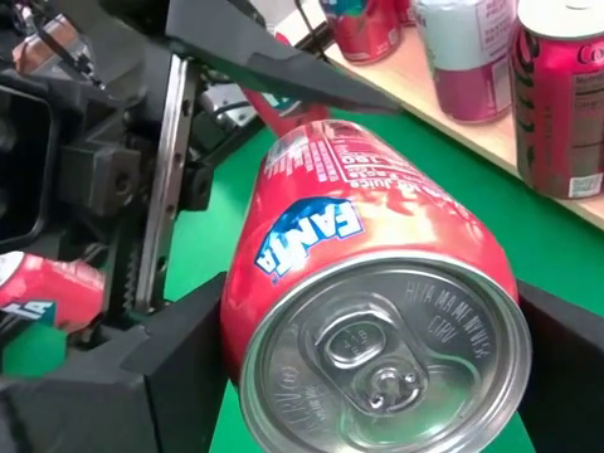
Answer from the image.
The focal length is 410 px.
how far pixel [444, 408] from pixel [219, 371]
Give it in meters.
0.05 meters
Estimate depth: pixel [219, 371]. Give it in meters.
0.09 meters
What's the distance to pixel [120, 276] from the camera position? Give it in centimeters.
15 centimeters
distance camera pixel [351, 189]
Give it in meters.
0.08 meters
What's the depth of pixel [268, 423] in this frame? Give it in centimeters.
8 centimeters
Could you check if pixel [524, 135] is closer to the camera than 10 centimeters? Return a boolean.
False
